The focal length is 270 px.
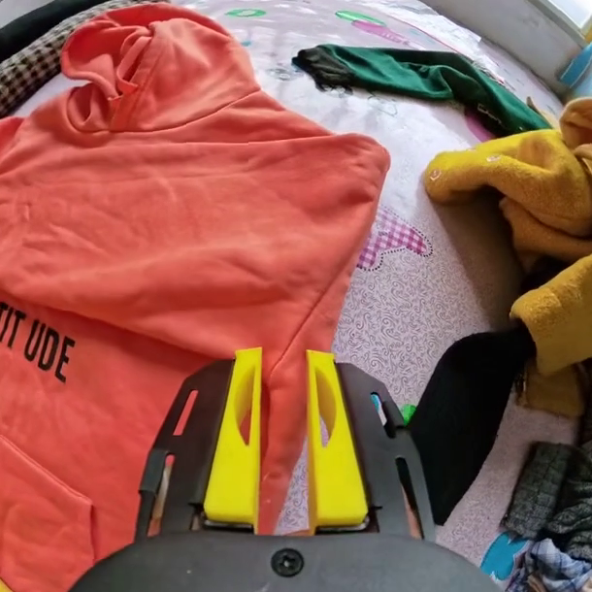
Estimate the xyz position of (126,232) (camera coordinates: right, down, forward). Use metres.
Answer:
(-0.131, -0.055, 0.188)

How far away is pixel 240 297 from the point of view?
173 mm

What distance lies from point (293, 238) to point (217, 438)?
147 millimetres

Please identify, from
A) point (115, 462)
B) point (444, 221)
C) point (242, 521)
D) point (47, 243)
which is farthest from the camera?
point (444, 221)

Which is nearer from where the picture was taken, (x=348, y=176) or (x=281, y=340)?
(x=281, y=340)

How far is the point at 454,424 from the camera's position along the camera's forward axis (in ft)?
0.61

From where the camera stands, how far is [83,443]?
14.0cm

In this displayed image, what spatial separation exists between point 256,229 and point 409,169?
0.657 ft

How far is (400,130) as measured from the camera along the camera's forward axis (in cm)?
30.2

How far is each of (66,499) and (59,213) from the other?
0.24 meters

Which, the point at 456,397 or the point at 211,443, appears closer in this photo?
the point at 211,443

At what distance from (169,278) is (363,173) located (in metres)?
0.17

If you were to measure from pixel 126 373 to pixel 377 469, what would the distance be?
0.580 feet

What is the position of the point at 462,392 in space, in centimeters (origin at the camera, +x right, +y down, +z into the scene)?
(14.2, 7.5, 19.4)

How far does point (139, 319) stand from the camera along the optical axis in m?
0.17

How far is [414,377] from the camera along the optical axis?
20.3cm

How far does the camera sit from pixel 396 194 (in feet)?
0.86

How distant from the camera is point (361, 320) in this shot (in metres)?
0.21

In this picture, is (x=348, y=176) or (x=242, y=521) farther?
(x=348, y=176)

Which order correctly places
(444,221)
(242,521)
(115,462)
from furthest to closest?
1. (444,221)
2. (115,462)
3. (242,521)

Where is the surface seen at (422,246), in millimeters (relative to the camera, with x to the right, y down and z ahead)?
(120, -50, 245)

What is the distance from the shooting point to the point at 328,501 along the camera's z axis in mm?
53

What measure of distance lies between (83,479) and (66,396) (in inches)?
2.58
